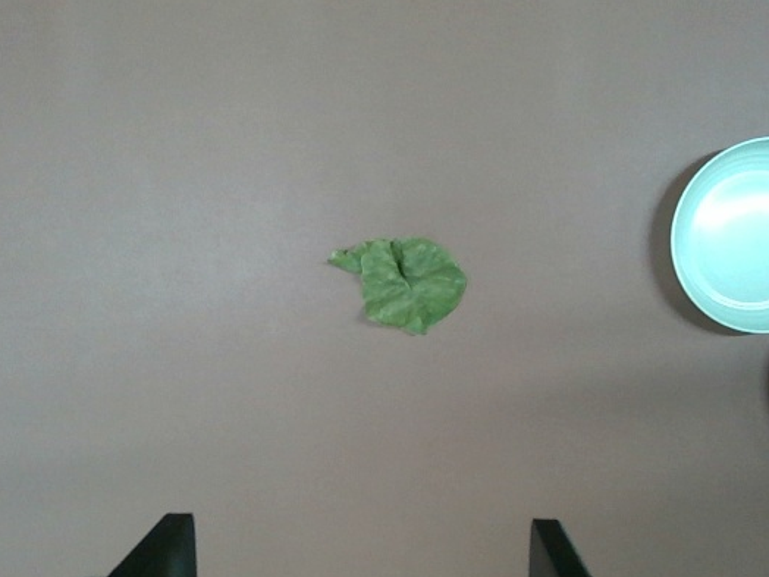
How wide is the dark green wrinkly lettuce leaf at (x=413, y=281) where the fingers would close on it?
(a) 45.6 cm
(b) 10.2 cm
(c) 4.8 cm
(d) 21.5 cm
(b)
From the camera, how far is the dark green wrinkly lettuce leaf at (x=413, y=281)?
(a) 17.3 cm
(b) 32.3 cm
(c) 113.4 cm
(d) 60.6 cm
(d)
